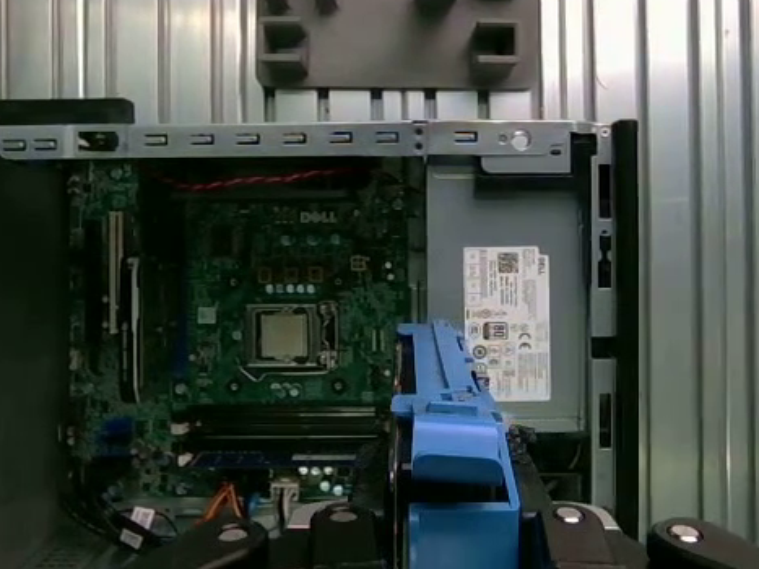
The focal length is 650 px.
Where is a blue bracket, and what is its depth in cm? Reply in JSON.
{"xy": [464, 543], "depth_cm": 11.7}
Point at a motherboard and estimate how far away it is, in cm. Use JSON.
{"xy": [239, 298], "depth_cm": 45.8}
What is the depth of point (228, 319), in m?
0.46
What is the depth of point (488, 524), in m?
0.12
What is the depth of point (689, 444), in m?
0.48
